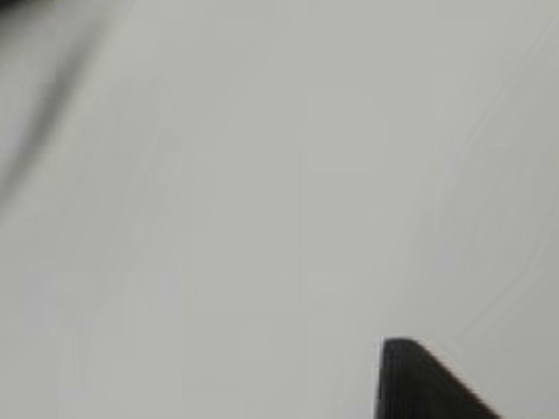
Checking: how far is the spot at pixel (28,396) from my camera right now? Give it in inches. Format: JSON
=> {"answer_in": 17.3}
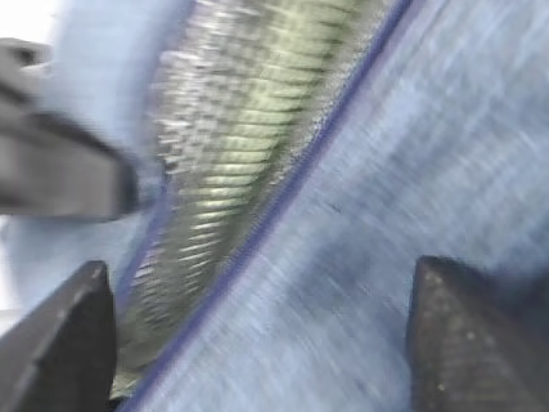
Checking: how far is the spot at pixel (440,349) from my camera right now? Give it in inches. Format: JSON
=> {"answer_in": 4.0}
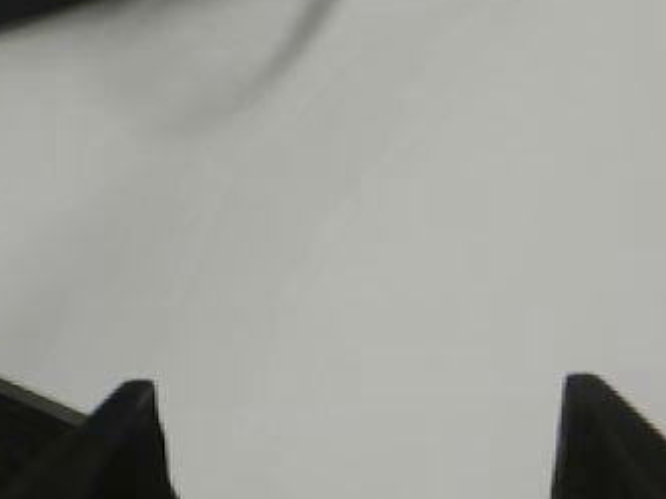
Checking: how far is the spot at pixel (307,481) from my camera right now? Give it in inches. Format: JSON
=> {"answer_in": 13.7}
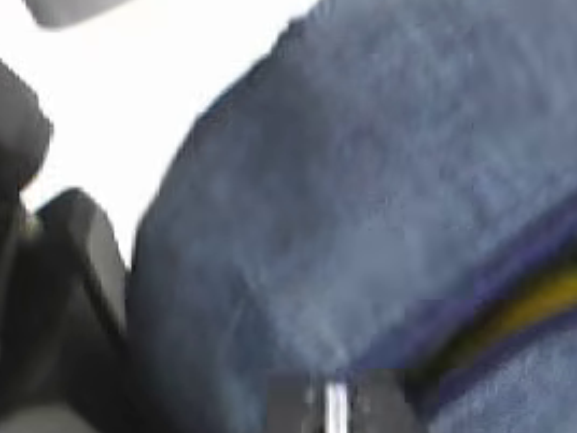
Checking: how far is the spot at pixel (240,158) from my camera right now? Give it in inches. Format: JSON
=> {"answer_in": 7.2}
